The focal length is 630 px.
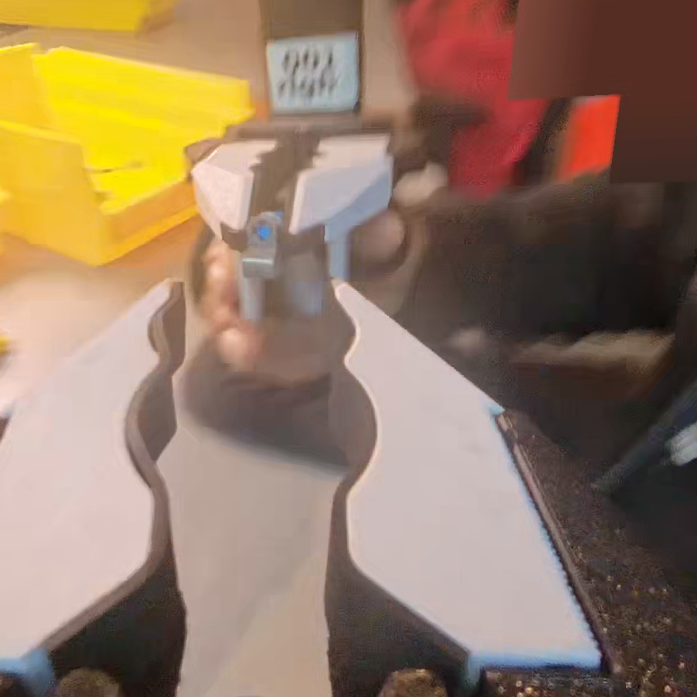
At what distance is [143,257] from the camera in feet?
1.621

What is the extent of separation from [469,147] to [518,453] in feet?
3.356

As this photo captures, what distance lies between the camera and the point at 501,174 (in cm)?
107.9

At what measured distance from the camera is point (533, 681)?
64 mm

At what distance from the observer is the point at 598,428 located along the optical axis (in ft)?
1.131

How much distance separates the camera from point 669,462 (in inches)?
10.07

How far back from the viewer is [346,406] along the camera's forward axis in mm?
108

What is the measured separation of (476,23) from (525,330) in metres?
0.893

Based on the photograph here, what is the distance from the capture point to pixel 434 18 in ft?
3.752

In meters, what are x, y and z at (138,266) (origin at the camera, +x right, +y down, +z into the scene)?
(-0.169, -0.066, 0.479)

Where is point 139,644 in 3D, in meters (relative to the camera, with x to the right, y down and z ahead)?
(-0.025, 0.034, 0.070)

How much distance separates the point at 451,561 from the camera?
0.075 metres

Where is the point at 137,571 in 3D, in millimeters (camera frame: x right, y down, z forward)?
(-24, 25, 68)

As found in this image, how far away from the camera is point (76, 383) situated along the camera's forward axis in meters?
0.095
